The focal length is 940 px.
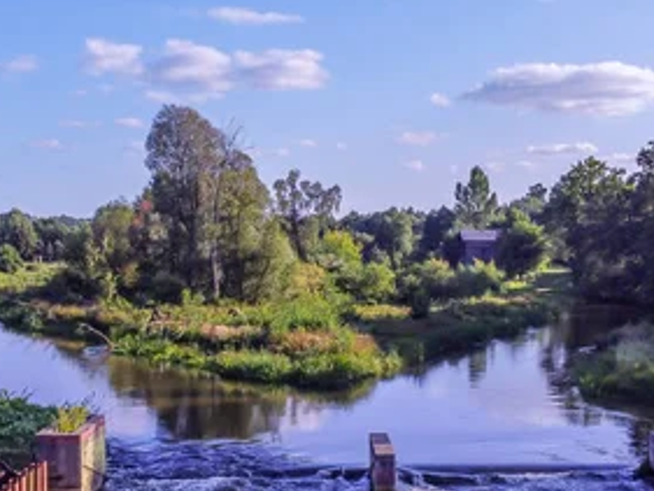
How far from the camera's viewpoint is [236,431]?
2462 centimetres

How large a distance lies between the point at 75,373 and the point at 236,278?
18.8 metres

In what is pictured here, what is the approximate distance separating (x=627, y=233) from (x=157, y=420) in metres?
48.1

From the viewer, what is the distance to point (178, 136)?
55248mm

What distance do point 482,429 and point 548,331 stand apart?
2949 cm

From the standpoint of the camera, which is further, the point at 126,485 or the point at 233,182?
the point at 233,182

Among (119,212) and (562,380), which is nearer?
(562,380)

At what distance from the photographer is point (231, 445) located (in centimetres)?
2255

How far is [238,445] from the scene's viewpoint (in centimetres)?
2258

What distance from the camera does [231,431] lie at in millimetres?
24617

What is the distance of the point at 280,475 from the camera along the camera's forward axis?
737 inches

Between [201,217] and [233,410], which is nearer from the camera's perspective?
[233,410]

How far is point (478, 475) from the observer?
60.8 ft

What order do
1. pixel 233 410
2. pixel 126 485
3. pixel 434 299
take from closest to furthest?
1. pixel 126 485
2. pixel 233 410
3. pixel 434 299

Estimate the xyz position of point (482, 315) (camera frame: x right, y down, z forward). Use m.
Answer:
(9.06, 4.10, 54.30)

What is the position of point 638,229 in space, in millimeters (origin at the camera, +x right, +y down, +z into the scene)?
(21365, -1043, 64493)

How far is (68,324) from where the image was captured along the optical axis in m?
51.7

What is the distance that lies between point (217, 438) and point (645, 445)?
34.7 ft

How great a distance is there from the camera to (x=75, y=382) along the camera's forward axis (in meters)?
33.2

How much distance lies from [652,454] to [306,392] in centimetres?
1457

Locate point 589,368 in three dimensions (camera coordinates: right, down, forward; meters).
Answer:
(9.54, 4.50, 33.77)

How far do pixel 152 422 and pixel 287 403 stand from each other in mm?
5051

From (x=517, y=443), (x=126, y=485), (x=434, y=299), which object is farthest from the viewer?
(x=434, y=299)
